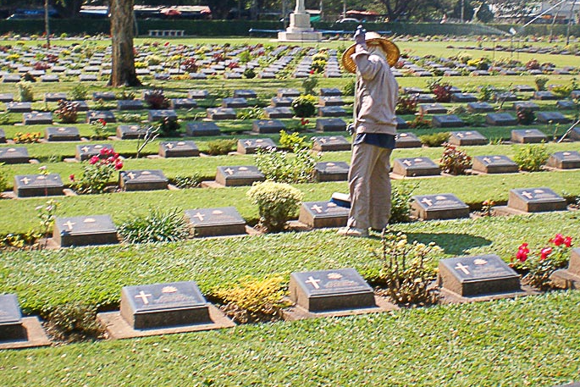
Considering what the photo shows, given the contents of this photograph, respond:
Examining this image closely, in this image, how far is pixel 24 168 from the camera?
48.4 ft

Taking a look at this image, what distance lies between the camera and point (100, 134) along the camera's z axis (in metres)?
18.0

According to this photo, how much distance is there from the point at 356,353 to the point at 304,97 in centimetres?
1432

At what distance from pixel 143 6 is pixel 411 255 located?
69290 millimetres

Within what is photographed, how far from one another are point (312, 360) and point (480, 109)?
16.2 m

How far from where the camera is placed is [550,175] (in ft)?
48.2

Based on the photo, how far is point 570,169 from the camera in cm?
1553

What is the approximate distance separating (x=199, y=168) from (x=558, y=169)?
6157 millimetres

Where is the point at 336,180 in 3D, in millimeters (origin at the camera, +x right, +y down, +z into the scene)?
(731, -199, 14251)

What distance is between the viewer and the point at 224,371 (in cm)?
681

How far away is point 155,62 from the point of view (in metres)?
36.1

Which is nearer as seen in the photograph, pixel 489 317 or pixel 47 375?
pixel 47 375

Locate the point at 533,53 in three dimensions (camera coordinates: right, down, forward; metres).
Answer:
(13.48, -7.74, 49.59)

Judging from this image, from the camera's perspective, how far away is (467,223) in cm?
1122

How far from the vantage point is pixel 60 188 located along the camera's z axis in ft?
43.0

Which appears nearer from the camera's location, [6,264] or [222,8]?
[6,264]

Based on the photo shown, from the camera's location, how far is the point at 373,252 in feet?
31.9

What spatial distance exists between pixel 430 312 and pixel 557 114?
13.6 m

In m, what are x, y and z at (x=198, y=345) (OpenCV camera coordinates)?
(-0.72, 1.21, 7.32)

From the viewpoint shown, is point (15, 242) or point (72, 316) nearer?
point (72, 316)

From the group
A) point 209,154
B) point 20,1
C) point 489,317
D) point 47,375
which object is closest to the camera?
point 47,375

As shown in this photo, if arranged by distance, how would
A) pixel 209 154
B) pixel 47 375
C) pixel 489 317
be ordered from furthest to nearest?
pixel 209 154 → pixel 489 317 → pixel 47 375

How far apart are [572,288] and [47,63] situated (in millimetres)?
28685
